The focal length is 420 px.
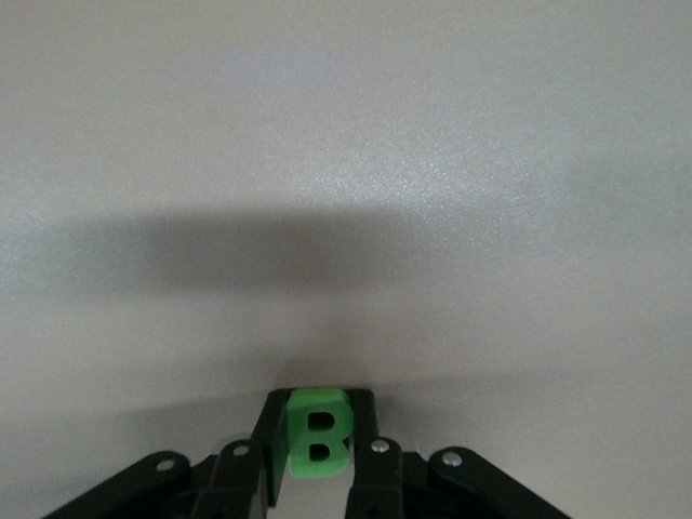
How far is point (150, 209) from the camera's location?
0.148 metres

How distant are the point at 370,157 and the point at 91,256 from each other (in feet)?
0.347

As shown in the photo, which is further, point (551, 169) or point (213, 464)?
point (551, 169)

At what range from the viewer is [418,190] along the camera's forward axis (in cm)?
14.8

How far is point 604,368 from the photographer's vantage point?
15.5 centimetres

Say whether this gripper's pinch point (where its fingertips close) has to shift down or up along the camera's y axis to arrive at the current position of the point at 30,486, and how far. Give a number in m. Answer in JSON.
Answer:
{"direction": "down", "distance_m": 0.025}

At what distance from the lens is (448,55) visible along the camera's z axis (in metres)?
0.144

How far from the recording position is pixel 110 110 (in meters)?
0.145

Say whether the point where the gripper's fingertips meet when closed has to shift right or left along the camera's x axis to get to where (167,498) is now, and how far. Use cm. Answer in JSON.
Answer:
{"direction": "left", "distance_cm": 3.4}

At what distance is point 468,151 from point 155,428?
153 millimetres

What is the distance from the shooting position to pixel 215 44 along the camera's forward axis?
0.469 feet

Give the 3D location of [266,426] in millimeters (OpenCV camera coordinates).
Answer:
(-26, 52, 132)

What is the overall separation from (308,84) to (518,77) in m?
0.073

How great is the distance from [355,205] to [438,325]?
5.3 cm

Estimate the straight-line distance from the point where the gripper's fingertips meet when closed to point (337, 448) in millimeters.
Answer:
18

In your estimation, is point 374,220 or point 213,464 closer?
point 213,464

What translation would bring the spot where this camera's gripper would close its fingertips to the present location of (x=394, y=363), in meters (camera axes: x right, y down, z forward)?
(0.028, -0.022, -0.010)

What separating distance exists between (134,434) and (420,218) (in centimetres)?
13.2

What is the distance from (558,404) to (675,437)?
0.047m

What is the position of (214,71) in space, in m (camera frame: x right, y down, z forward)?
(-0.046, -0.065, 0.144)

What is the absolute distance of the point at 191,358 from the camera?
0.502ft

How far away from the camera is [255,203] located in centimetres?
14.8

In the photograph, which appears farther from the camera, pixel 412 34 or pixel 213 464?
pixel 412 34

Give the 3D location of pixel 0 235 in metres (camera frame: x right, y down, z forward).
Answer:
(-0.124, -0.009, 0.148)

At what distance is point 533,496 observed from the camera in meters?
0.095
